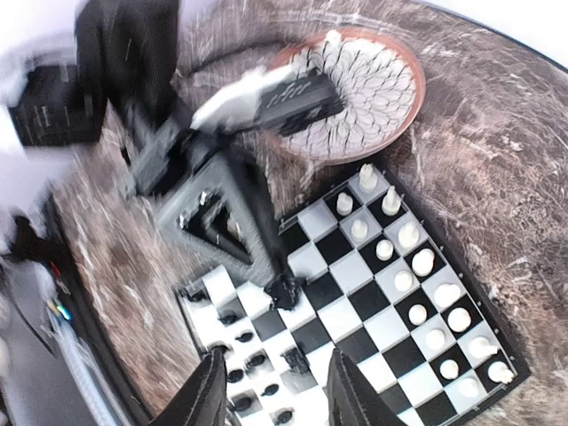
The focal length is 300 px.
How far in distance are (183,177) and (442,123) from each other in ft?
0.946

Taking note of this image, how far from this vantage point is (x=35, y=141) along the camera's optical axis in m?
0.188

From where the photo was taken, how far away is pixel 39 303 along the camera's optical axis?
473mm

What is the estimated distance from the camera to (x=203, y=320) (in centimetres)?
31.7

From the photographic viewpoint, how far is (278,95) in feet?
0.550

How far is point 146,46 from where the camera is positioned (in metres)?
0.158

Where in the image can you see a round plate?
(413, 80)

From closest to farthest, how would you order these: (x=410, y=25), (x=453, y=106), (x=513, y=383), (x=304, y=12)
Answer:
(x=513, y=383) < (x=453, y=106) < (x=410, y=25) < (x=304, y=12)

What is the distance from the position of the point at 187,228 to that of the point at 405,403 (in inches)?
9.29

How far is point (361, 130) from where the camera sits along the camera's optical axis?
326mm

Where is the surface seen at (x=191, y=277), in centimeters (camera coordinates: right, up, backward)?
(-9.8, -7.4, -34.0)

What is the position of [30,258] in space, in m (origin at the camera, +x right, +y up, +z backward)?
(-0.436, -0.080, -0.416)

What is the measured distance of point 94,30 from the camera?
0.143 meters

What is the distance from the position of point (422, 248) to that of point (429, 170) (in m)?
0.091

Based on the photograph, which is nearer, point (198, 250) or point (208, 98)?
point (198, 250)

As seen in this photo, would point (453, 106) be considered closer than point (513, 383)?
No

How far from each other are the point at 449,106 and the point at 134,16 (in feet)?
1.093

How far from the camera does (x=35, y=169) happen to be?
0.560m
